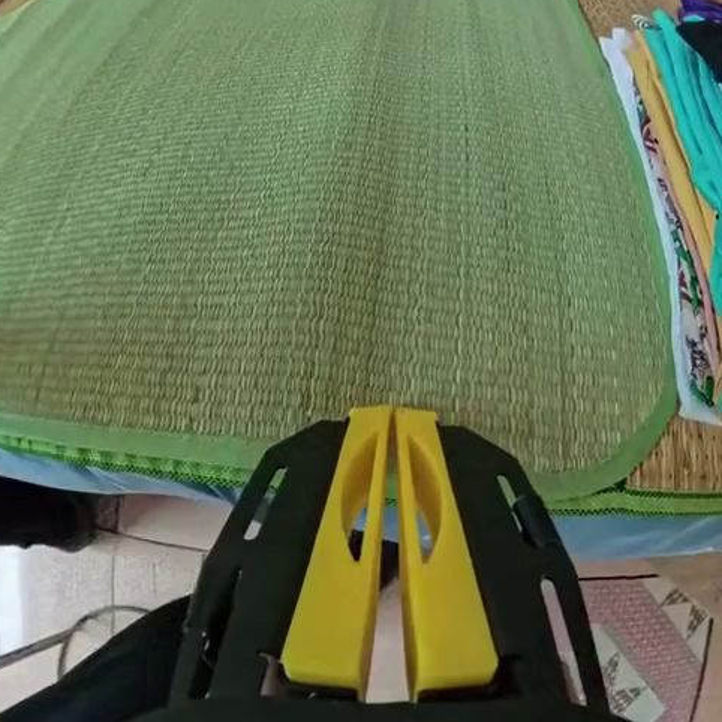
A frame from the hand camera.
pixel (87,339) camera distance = 22 cm
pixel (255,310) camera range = 22 cm
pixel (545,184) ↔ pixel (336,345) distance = 17 cm
